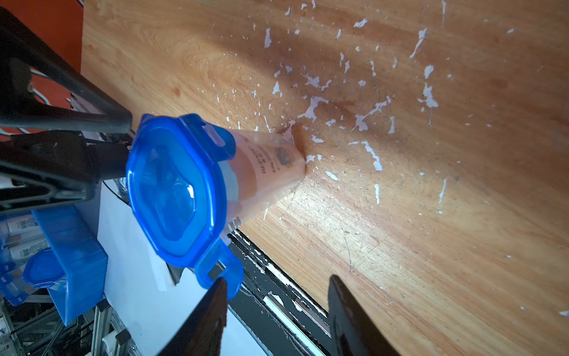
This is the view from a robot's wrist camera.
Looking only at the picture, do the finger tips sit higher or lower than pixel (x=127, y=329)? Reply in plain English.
In the picture, the finger tips appear higher than pixel (x=127, y=329).
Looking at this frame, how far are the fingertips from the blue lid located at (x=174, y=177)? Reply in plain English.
I estimate 3.1 inches.
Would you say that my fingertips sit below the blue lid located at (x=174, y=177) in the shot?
Yes.
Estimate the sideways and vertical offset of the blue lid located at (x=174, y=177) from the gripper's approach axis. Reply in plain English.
You'd move 2.3 inches to the left and 1.4 inches up.
